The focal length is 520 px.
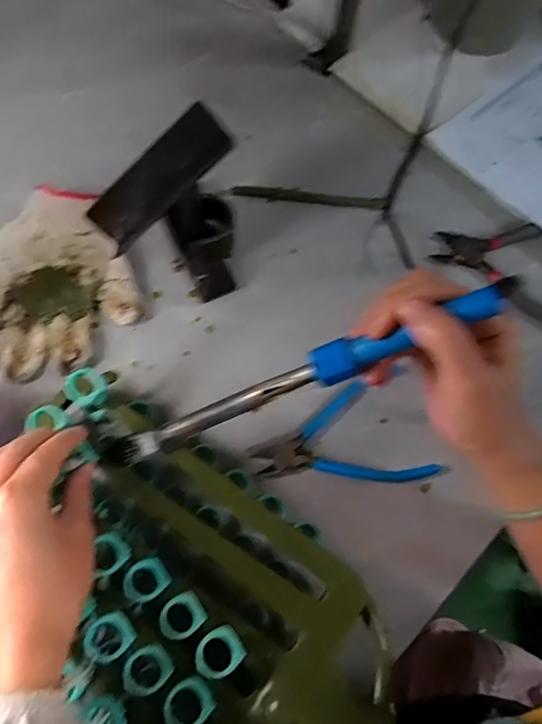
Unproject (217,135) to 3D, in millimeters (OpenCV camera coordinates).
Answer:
(-43, -180, 437)

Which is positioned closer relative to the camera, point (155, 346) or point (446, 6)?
point (155, 346)

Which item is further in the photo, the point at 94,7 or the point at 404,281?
the point at 94,7

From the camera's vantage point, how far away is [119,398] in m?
0.454

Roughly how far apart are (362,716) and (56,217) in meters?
0.474

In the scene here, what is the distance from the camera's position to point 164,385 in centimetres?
47.0

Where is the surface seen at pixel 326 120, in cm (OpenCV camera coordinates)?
(6.1, -26.3, 59.8)

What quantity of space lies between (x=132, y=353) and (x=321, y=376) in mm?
221

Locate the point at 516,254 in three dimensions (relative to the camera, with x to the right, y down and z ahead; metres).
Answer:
(0.239, -0.103, 0.522)

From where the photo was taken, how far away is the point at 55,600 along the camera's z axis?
278 mm

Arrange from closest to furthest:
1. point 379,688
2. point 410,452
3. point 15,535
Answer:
point 15,535 → point 379,688 → point 410,452

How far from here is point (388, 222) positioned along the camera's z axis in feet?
1.763

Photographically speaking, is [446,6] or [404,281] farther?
[446,6]

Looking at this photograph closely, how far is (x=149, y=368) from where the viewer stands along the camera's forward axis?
0.474 meters

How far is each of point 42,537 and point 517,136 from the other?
61.4 cm

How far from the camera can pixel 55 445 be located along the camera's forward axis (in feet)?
1.099

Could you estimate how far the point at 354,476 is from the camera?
0.425m

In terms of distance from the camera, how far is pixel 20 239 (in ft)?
1.627

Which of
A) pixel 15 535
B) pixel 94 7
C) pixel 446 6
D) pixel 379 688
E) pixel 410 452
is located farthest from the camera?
pixel 94 7

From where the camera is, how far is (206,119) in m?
0.433

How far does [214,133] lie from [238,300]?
0.140 metres

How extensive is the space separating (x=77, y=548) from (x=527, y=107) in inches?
24.85

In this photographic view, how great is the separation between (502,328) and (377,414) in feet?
0.579
